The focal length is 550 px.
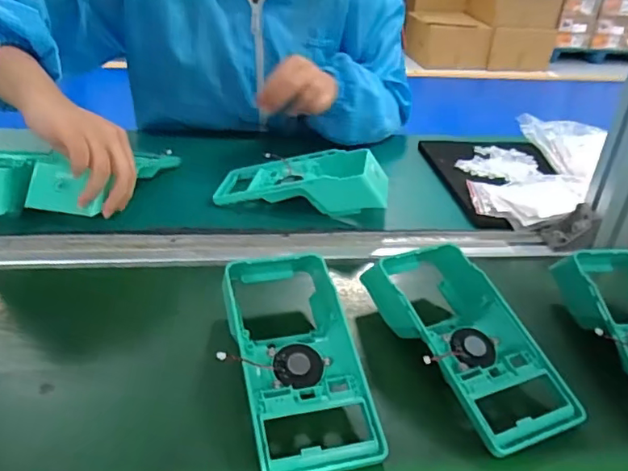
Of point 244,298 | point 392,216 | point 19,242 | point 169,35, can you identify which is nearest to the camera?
point 244,298

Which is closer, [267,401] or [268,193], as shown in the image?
[267,401]

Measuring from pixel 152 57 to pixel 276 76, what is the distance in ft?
0.73

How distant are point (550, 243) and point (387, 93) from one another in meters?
0.32

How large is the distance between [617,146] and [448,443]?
351 millimetres

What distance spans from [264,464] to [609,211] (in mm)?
432

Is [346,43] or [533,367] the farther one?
[346,43]

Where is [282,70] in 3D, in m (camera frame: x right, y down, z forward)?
(-0.035, -0.183, 0.610)

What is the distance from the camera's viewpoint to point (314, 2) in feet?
2.41

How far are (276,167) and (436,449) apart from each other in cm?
37.9

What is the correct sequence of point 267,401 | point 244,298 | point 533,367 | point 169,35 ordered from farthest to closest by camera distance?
1. point 169,35
2. point 244,298
3. point 533,367
4. point 267,401

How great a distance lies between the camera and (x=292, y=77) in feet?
1.99

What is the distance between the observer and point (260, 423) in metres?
0.34

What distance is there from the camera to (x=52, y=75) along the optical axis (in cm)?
56.5

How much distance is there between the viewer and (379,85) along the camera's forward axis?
0.76 m

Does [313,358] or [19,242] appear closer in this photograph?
[313,358]

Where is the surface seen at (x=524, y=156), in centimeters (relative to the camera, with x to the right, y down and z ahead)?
(28.9, -10.8, 75.9)

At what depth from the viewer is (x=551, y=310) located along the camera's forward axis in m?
0.50

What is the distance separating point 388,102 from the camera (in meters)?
0.78

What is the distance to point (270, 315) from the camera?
46.0 centimetres

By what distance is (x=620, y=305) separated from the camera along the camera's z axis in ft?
1.69

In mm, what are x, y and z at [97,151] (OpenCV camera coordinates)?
(-197, -77, 502)

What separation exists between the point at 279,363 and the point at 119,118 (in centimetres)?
63.2
